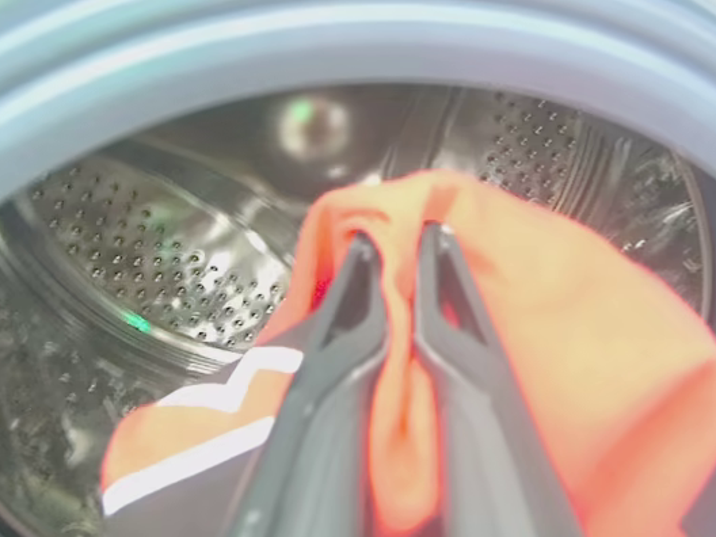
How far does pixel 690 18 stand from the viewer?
13.2 cm

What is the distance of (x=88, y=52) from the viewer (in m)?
0.134

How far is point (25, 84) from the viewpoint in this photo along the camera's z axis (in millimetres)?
137

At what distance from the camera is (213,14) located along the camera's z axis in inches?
5.19

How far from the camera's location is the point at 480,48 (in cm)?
13.3

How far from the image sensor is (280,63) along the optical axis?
0.135m

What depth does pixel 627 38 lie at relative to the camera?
134 millimetres

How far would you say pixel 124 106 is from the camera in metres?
0.139

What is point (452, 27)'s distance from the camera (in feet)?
0.430
